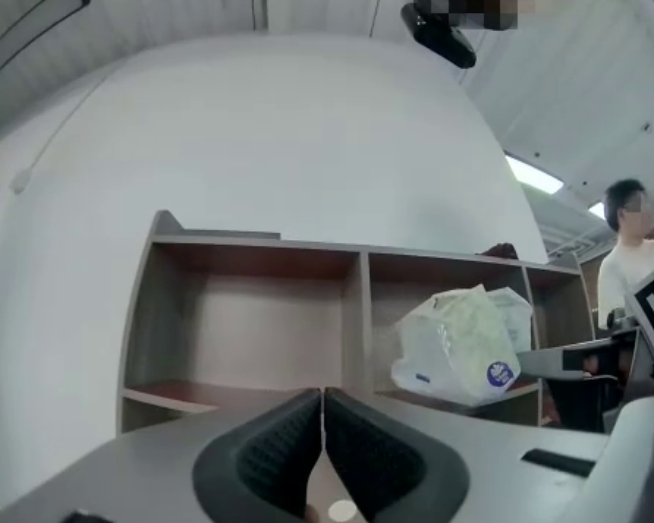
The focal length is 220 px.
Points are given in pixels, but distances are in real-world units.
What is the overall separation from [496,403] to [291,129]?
83.8 cm

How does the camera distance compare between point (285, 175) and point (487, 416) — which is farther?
point (285, 175)

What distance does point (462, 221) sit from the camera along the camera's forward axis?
1.759 feet

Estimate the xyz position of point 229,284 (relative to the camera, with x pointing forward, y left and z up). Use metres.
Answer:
(0.394, 0.184, -0.042)

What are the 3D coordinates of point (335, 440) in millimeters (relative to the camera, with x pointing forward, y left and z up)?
(87, -4, -86)

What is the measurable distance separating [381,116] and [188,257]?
73.5cm

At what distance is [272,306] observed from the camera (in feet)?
1.272

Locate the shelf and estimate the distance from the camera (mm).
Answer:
[359,312], 284 mm

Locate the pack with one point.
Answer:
(462,346)

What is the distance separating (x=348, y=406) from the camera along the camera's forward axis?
82mm

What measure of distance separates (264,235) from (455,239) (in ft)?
1.487

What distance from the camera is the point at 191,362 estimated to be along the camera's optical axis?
333 millimetres

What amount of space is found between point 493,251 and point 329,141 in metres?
0.493

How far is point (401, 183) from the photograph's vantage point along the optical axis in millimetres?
554

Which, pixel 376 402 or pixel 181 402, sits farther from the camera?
pixel 181 402

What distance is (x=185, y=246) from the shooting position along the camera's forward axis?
0.291 metres

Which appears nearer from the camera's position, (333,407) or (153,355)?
(333,407)

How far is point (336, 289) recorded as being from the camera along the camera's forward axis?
0.416 meters

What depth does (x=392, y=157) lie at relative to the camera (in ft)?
1.951
